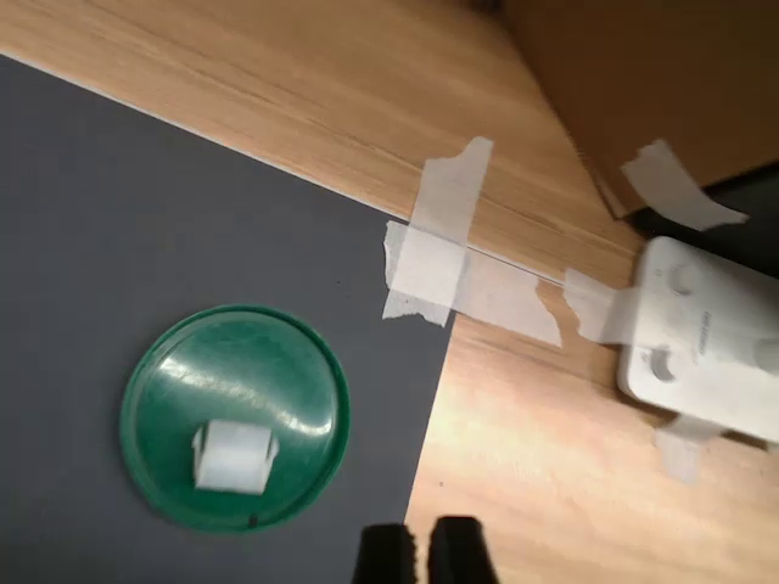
Jaw opening for the lid?
=> around 8.8 centimetres
How far is the terminal from where the picture was taken?
=> around 27.5 centimetres
Estimate depth: the lid.
=> around 29.2 centimetres
